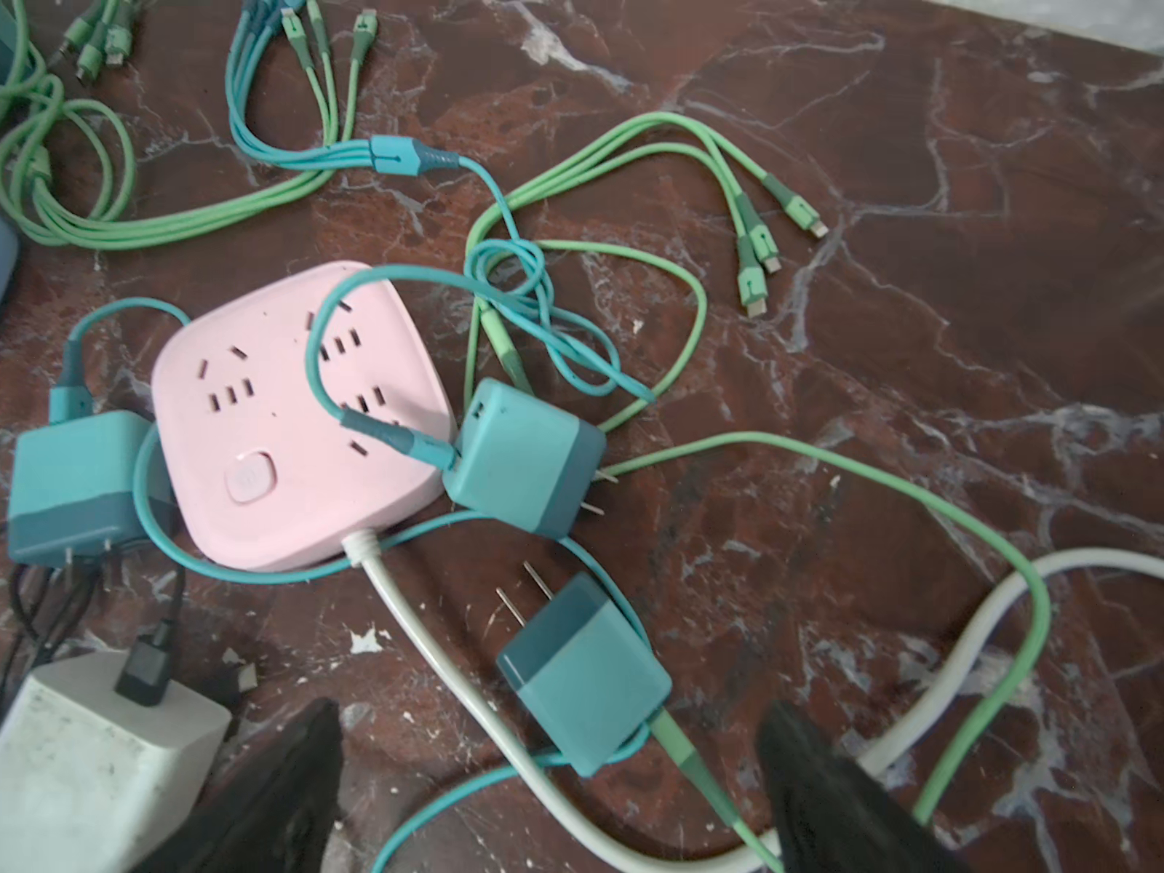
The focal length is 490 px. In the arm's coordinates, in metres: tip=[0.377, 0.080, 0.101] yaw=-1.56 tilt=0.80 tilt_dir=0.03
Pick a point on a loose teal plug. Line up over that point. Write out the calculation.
Loose teal plug: at (581, 674)
Where the gripper would land: (541, 681)
Gap right in the picture ≈ 0.013 m
Gap up in the picture ≈ 0.002 m
Picture right, in the arm's axes = (cos(yaw), sin(yaw)) = (cos(-1.56), sin(-1.56)) = (0.011, -1.000)
Picture up, in the arm's axes = (-sin(yaw), cos(yaw)) = (1.000, 0.011)
Move = gap right · picture right + gap up · picture up = 0.013 · (0.011, -1.000) + 0.002 · (1.000, 0.011) = (0.002, -0.013) m
New position = tip + move = (0.377, 0.080) + (0.002, -0.013) = (0.379, 0.067) m
Distance to move = √(0.002² + (-0.013)²) = 0.013 m
Lined up before the move (within 0.02 m)? 0.013 < 0.02, so yes
